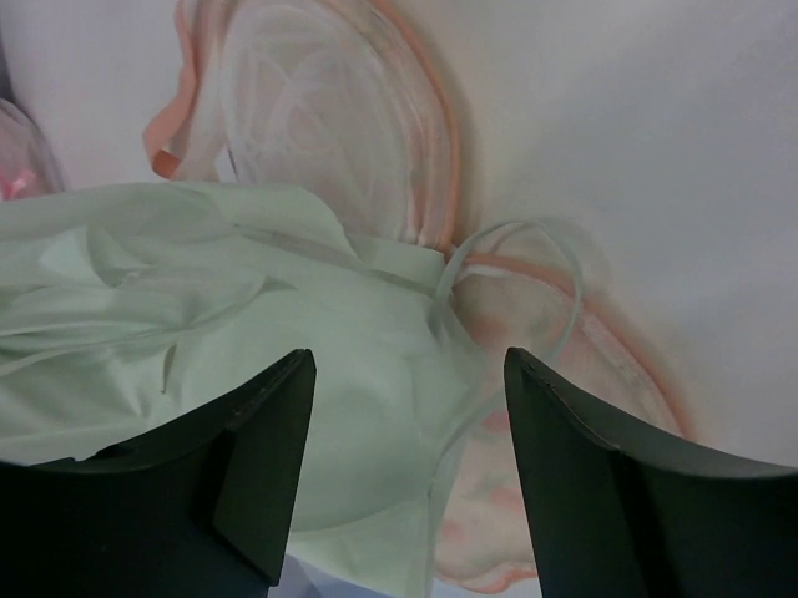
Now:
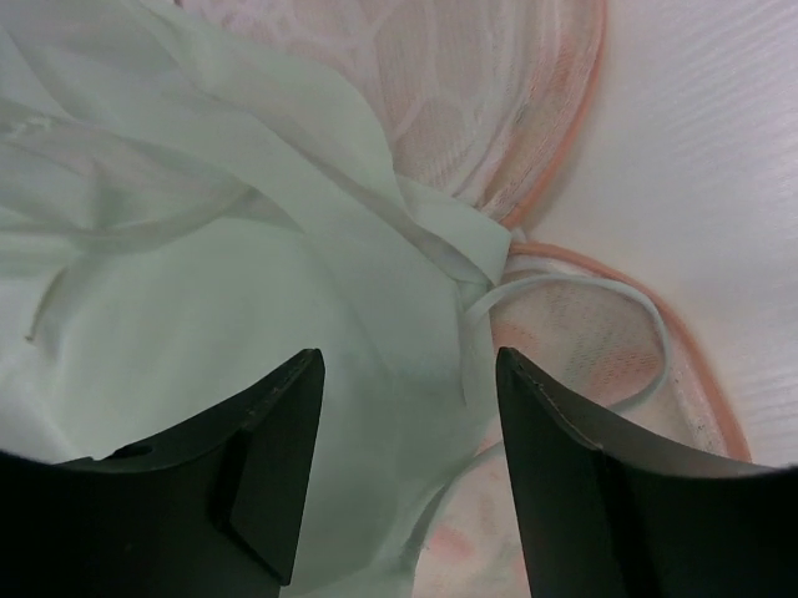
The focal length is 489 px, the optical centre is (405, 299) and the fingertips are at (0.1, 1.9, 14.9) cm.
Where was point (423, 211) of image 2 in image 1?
[378, 255]
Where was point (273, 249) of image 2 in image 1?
[296, 302]
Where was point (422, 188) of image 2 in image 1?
[377, 240]
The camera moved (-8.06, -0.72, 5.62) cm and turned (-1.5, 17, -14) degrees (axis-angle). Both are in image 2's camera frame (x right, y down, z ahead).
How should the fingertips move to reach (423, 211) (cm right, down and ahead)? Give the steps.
Match in image 1: (378, 255)
Lens distortion: small
Corrected for the turn = (378, 255) rotated by (1.5, -17, 14) degrees = (241, 215)
Shift in x = 241 - 423 = -182 px
Pixels from centre = 241 - 405 = -164 px
Depth = (focal length * move right - pixels from centre * move ahead) / shift = (489 * (-8.06) - (-164) * 5.62) / (-182) = (-3941.34 - (-921.68)) / (-182) = -3019.66 / (-182) = 16.6 cm
Right of the camera = (x - centre x) * depth / focal length = (423 - 405) * 16.6 / 489 = 0.6 cm
Down from the camera = (y - centre y) * depth / focal length = (211 - 299) * 16.6 / 489 = -3.0 cm
From the fingertips = (right, down, depth) - fingertips = (0.6, -3.0, 16.6) - (0.1, 1.9, 14.9) = (0.5, -4.9, 1.7) cm
If I closed now, would that point be between the fingertips? no
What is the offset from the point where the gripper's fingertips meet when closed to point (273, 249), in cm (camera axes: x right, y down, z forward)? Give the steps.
Match in image 1: (296, 302)
Lens distortion: small
Corrected for the turn = (296, 302) rotated by (1.5, -17, 14) degrees = (134, 240)
Shift in x = 134 - 273 = -139 px
Pixels from centre = 134 - 405 = -271 px
Depth = (focal length * move right - pixels from centre * move ahead) / shift = (489 * (-8.06) - (-271) * 5.62) / (-139) = (-3941.34 - (-1523.02)) / (-139) = -2418.32 / (-139) = 17.4 cm
Right of the camera = (x - centre x) * depth / focal length = (273 - 405) * 17.4 / 489 = -4.7 cm
Down from the camera = (y - centre y) * depth / focal length = (249 - 299) * 17.4 / 489 = -1.8 cm
From the fingertips = (right, down, depth) - fingertips = (-4.7, -1.8, 17.4) - (0.1, 1.9, 14.9) = (-4.8, -3.7, 2.5) cm
If I closed now, would that point be between the fingertips? no
